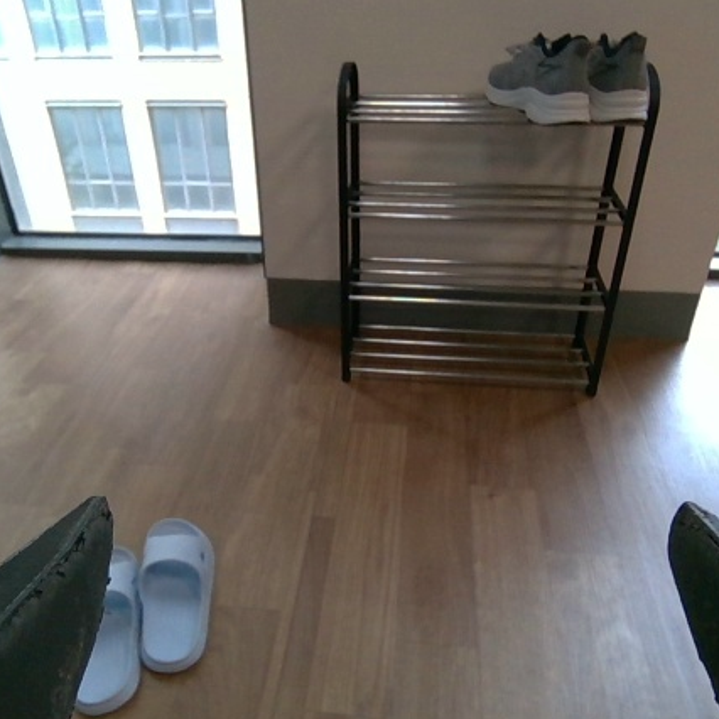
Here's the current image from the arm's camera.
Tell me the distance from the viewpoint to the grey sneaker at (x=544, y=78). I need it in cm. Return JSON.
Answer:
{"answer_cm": 92.3}
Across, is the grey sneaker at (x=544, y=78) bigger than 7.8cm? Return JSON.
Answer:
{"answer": true}
